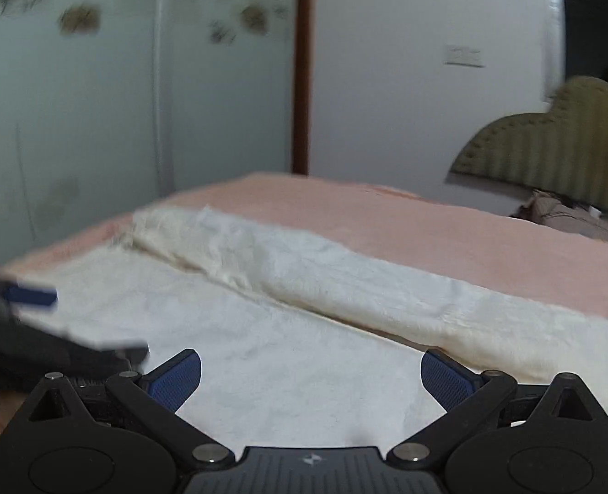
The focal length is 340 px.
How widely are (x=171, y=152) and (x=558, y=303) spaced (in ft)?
3.948

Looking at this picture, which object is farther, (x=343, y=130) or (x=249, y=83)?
(x=343, y=130)

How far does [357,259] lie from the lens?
396 mm

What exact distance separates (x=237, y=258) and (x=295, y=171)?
1531mm

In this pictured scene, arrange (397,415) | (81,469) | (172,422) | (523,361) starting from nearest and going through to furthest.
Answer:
1. (81,469)
2. (172,422)
3. (397,415)
4. (523,361)

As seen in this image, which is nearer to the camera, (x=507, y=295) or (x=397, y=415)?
(x=397, y=415)

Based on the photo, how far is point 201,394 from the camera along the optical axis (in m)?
0.235

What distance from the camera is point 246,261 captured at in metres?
0.383

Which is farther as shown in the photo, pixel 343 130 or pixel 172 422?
pixel 343 130

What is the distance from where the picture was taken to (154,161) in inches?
42.25

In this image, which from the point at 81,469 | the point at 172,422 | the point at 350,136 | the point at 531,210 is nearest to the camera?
the point at 81,469

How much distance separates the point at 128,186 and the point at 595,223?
164.9 cm

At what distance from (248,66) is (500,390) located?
155.9 cm

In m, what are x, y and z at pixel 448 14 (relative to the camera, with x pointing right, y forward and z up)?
(0.637, 1.197, 1.081)

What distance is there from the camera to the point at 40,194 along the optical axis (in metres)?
0.735

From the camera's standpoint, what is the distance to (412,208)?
0.697 m

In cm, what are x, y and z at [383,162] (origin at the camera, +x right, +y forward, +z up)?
(38.7, 161.8, 42.2)

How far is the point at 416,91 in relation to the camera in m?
1.411

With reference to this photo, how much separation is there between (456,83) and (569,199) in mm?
705

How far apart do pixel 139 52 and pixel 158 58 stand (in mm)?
86

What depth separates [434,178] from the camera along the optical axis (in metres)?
1.500

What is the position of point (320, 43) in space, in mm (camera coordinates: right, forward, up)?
(76, 1579, 1079)

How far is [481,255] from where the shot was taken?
49.4 cm
